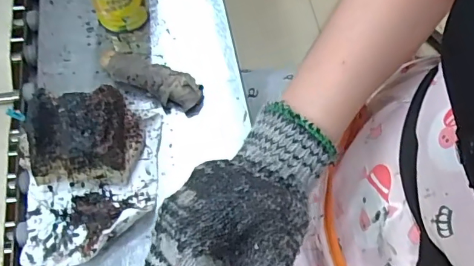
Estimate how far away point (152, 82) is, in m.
0.482
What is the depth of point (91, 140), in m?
0.389
